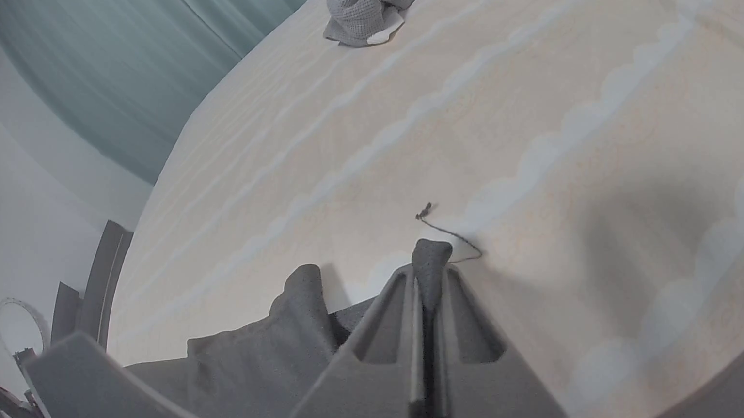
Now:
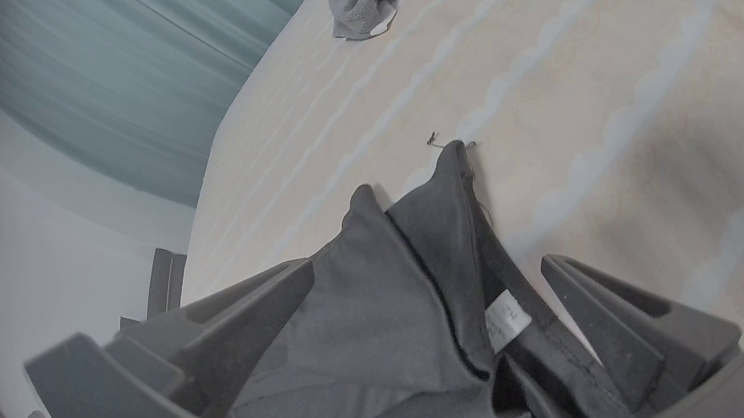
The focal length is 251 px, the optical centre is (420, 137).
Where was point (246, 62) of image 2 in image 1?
[239, 51]
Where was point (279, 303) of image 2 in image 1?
on the gripper
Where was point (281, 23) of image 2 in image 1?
[282, 17]
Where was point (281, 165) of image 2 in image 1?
[231, 179]
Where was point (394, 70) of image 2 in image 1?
[386, 93]
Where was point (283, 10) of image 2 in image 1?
[287, 5]
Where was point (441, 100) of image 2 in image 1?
[447, 151]
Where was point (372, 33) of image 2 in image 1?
[370, 41]
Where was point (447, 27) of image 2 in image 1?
[468, 50]
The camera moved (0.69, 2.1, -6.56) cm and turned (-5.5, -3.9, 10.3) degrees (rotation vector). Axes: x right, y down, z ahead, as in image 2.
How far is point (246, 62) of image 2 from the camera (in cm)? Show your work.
In image 1: (239, 51)
Lens distortion: too large to triangulate
Estimated depth ≈ 135.2 cm
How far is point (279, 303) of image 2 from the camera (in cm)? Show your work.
In image 1: it moves with the camera, so can't triangulate
Estimated depth ≈ 6.6 cm
